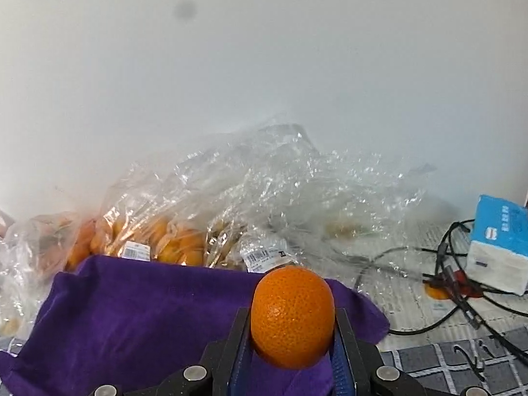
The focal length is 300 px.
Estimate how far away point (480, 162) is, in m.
0.39
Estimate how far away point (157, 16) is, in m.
0.29
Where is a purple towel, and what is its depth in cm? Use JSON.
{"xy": [150, 328], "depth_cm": 29.2}
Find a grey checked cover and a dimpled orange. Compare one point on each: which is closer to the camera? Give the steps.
Grey checked cover: pixel (504, 376), depth ≈ 21.4 cm
Dimpled orange: pixel (291, 316), depth ≈ 9.7 cm
Comparison: 9.7 < 21.4
Closer: dimpled orange
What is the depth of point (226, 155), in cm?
37.9
